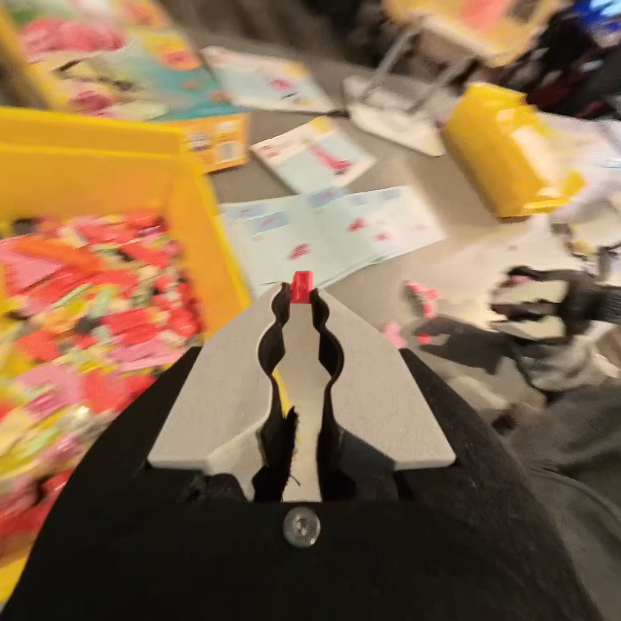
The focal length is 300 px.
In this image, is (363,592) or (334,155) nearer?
(363,592)

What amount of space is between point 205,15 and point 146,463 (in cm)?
252.1

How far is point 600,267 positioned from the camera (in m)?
0.800

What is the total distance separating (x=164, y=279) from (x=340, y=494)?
269 mm

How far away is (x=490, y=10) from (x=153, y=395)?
0.772 metres

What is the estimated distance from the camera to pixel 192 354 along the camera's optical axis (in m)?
0.093

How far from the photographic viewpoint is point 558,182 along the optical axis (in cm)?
71.2

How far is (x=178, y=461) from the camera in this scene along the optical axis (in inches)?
2.44

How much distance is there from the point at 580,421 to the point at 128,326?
1.612 feet

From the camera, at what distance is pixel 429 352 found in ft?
1.381

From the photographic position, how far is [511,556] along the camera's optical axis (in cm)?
4.9

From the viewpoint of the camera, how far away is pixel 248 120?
18.57 inches

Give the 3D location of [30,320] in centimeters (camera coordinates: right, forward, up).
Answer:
(-22.7, 24.0, -0.9)

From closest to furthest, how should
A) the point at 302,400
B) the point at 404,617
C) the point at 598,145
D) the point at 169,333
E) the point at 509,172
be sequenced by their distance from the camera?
the point at 404,617, the point at 169,333, the point at 302,400, the point at 509,172, the point at 598,145

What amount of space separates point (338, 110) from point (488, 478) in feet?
2.216

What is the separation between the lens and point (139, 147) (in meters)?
0.266

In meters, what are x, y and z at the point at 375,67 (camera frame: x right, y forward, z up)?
(0.491, 2.394, 1.853)

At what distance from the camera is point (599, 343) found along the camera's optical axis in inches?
61.39

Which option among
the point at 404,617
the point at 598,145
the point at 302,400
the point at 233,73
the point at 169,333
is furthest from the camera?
the point at 598,145

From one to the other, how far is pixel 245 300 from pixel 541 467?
0.365 m

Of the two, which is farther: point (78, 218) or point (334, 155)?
point (334, 155)

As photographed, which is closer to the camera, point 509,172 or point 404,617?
point 404,617

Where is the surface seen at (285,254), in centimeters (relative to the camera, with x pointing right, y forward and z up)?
(-3.3, 39.0, 7.1)
